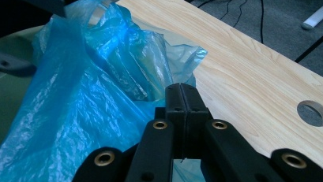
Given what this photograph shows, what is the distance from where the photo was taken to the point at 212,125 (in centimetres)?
7.1

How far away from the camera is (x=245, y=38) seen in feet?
1.314

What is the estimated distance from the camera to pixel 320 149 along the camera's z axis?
272 millimetres

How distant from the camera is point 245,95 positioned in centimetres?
33.0

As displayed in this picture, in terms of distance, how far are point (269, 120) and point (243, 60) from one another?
139mm

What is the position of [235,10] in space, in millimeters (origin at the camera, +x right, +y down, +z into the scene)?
(584, -647, 1350)

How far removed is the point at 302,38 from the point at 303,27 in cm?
10.4

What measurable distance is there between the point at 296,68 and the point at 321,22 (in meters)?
1.286

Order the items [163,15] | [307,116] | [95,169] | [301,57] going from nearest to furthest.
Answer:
[95,169]
[307,116]
[163,15]
[301,57]

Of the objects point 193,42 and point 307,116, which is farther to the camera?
point 193,42

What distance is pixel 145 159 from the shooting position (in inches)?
2.11

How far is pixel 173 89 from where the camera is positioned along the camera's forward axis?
10.6cm

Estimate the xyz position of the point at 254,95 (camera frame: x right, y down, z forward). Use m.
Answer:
(0.180, 0.008, 0.328)

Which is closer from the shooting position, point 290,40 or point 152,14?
point 152,14

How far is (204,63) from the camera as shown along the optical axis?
375 mm

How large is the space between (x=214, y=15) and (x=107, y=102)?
1.429m

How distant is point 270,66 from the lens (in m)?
0.356

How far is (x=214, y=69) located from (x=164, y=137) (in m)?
0.327

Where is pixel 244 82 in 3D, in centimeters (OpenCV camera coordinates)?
(16.7, -1.7, 34.4)

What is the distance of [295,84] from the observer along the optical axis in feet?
1.086

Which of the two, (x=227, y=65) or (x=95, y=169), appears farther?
(x=227, y=65)

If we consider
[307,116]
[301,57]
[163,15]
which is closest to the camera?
[307,116]

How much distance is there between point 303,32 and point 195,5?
2.630 ft
